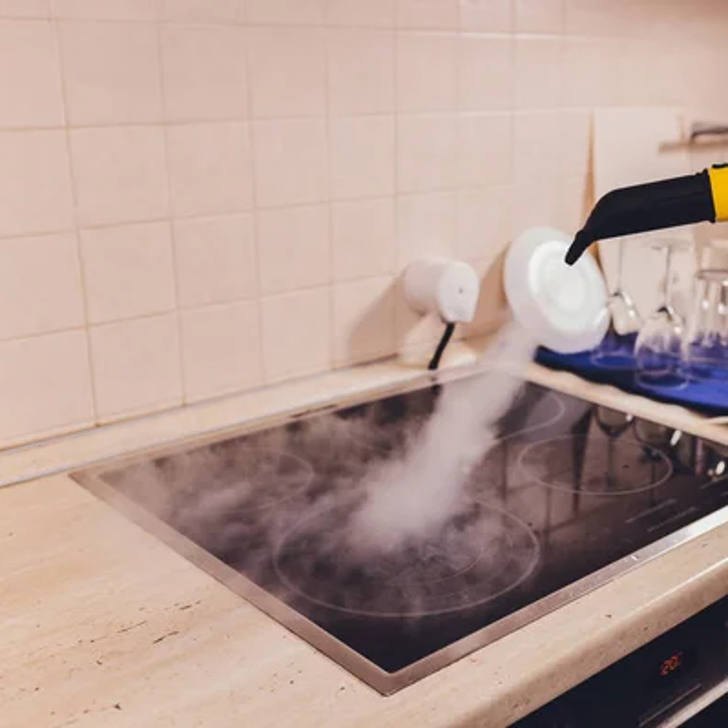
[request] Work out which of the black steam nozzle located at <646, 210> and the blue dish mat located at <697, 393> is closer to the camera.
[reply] the black steam nozzle
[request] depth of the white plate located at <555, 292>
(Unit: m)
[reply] around 1.807 metres
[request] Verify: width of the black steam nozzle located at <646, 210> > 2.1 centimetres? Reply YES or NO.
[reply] YES
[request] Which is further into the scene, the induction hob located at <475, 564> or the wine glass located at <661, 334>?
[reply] the wine glass
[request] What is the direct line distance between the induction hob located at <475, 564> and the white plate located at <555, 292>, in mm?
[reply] around 548 millimetres
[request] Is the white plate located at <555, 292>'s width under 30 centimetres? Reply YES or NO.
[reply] YES
